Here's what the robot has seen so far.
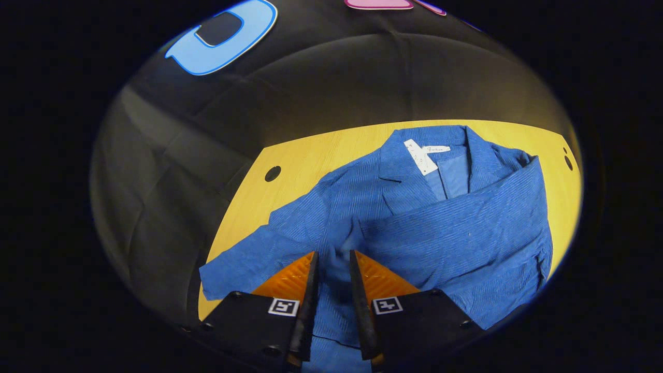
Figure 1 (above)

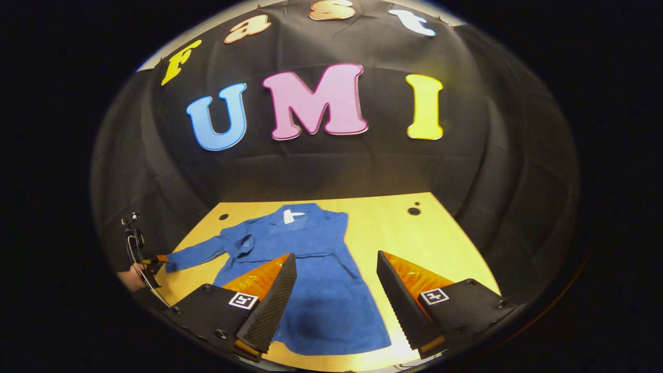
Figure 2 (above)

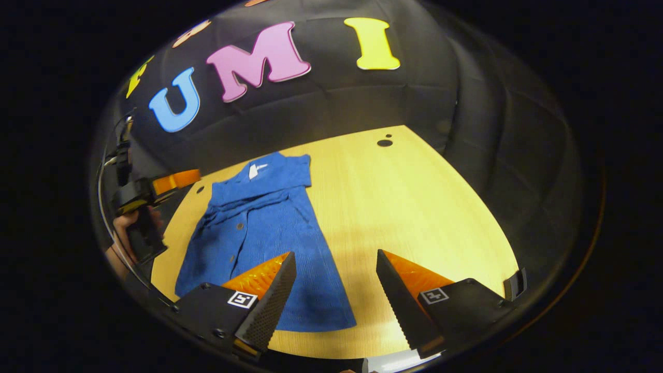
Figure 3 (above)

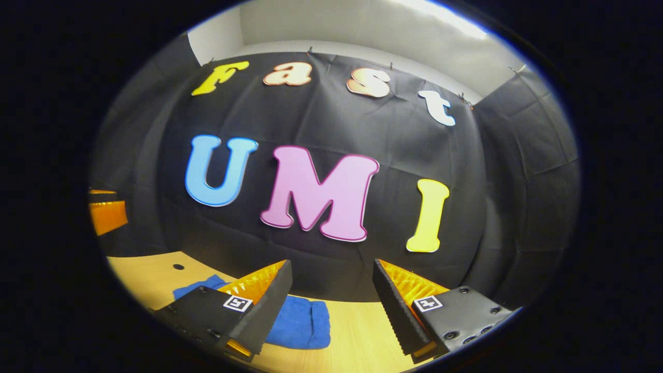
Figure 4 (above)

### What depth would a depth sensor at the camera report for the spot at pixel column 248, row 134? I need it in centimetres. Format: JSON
{"answer_cm": 50.1}

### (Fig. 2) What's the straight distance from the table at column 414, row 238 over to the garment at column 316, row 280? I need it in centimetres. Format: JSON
{"answer_cm": 32.2}

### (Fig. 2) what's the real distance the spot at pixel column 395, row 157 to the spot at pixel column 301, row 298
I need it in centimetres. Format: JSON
{"answer_cm": 62.4}

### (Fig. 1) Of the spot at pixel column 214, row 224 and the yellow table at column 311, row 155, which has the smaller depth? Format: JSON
{"answer": "yellow table at column 311, row 155"}

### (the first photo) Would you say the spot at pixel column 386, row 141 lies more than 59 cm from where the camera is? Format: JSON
{"answer": false}

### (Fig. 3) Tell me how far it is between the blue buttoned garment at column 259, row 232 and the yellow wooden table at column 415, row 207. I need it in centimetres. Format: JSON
{"answer_cm": 33.7}

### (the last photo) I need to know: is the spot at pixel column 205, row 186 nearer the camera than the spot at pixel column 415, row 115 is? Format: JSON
{"answer": true}

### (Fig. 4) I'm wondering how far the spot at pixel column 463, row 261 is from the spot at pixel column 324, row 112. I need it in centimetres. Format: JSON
{"answer_cm": 93.0}

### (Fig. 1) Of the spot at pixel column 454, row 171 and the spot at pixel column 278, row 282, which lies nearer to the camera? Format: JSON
{"answer": "spot at pixel column 278, row 282"}

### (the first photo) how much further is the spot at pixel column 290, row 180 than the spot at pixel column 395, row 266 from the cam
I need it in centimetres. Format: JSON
{"answer_cm": 19.6}

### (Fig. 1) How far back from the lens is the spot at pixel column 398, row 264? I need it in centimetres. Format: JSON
{"answer_cm": 17.2}

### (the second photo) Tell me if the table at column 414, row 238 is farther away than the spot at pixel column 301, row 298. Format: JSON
{"answer": true}

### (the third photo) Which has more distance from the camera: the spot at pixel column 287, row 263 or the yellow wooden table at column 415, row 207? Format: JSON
{"answer": "yellow wooden table at column 415, row 207"}

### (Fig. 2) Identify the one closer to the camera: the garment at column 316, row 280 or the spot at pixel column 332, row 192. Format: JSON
{"answer": "garment at column 316, row 280"}

